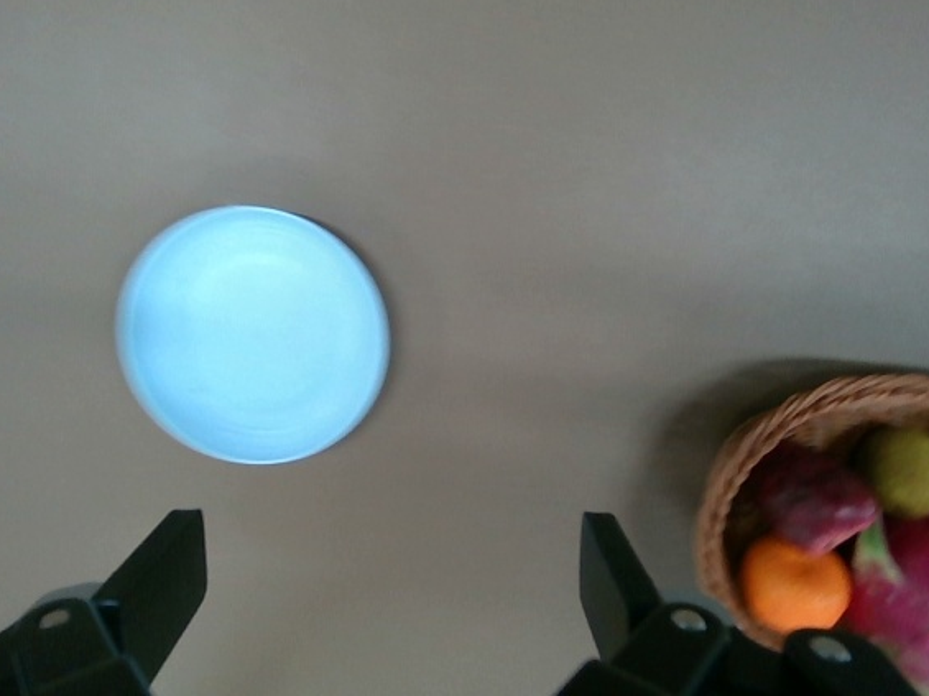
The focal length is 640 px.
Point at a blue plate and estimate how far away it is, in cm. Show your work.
Pixel: (254, 343)
Edges: (117, 334), (387, 334)
Size in the image = 387 - 117 = 270 px
Actual size ≈ 20.2 cm
Depth = focal length * actual size / size in the image = 640 * 20.2 / 270 = 47.9 cm
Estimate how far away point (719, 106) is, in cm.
47.2
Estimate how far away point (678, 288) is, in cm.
49.6
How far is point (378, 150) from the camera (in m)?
0.479
